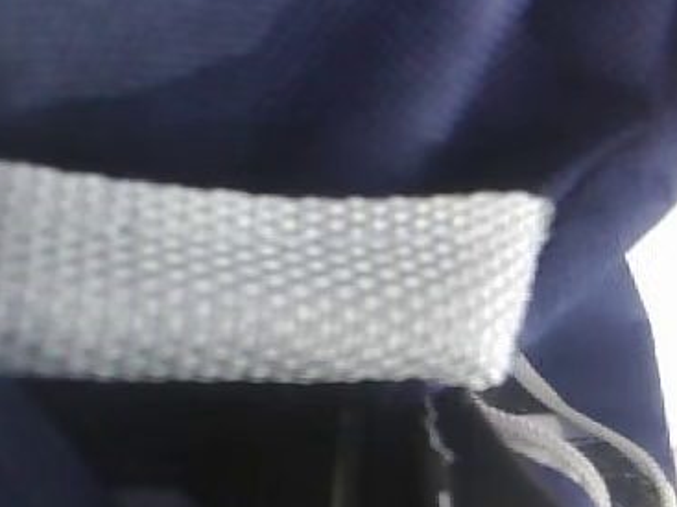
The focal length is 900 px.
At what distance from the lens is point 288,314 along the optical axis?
10.7 cm

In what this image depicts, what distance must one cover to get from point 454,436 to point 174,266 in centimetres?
3.7

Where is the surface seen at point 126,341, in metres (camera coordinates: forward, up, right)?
(0.102, -0.010, -0.023)

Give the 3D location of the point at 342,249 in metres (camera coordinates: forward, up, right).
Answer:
(0.110, 0.000, 0.000)

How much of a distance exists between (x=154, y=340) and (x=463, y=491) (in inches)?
1.54

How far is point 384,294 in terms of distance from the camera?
10.9 centimetres

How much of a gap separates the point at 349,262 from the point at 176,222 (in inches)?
0.83

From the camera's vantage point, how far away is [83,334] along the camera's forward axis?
101 millimetres

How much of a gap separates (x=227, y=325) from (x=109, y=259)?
0.050 feet

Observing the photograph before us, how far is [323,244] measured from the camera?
0.11m

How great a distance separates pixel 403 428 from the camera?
9.8 centimetres

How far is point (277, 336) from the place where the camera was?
10.6cm

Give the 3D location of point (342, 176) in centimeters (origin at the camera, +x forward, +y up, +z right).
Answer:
(13.1, 1.1, 0.1)

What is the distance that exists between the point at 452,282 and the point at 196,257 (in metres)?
0.03

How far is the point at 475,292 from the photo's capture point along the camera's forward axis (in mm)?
112

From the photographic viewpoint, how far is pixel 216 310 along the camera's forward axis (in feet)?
0.34

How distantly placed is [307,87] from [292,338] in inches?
1.60

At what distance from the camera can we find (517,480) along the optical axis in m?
0.09

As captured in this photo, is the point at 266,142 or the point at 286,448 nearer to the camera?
the point at 286,448
